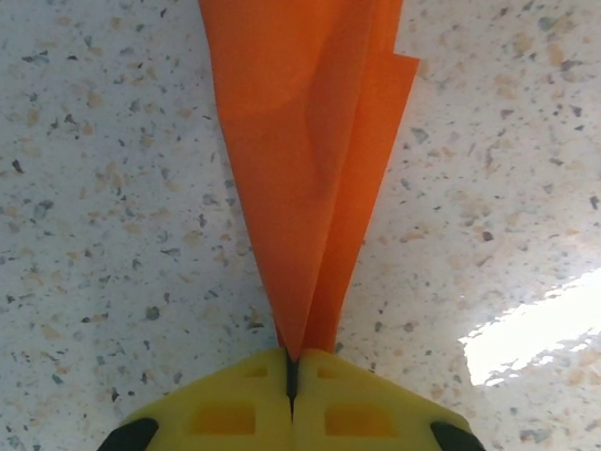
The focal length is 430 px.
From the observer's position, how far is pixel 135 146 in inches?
3.84

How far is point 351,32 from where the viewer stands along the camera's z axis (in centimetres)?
8.9

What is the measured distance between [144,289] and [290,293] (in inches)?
1.40

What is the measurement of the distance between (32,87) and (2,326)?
0.195 ft

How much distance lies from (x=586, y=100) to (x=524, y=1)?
0.077ft

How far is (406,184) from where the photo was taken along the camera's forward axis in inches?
3.64

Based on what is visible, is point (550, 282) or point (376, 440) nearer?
point (376, 440)

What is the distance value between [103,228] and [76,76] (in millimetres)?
36

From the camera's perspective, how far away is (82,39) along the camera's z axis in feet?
0.317

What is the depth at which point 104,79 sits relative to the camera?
0.097 metres

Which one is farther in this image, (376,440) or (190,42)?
(190,42)

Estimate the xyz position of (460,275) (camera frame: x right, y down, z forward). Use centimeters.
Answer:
(3.4, 1.1, 9.3)

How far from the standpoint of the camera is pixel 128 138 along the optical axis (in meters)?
0.098

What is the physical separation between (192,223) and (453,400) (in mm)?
70

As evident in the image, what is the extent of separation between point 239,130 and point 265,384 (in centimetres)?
5.2

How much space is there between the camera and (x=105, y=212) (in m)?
0.100

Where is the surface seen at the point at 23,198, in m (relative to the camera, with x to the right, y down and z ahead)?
(-0.067, -0.007, 0.102)

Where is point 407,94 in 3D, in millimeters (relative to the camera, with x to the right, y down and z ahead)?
(22, -28, 90)

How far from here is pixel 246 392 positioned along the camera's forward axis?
7.1 cm

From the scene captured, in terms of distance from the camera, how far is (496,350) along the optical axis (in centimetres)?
9.4
